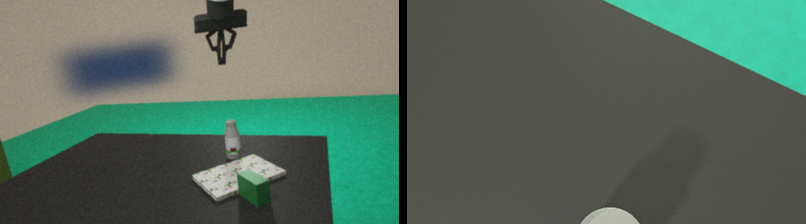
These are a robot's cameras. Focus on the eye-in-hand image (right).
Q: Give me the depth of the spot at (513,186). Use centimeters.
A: 39.8 cm.
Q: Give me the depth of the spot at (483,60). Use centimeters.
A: 43.0 cm.
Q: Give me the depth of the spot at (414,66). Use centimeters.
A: 42.6 cm.
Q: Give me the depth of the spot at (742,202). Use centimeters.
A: 40.1 cm.
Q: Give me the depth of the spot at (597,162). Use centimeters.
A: 40.7 cm.
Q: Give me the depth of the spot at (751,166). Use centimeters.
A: 41.0 cm.
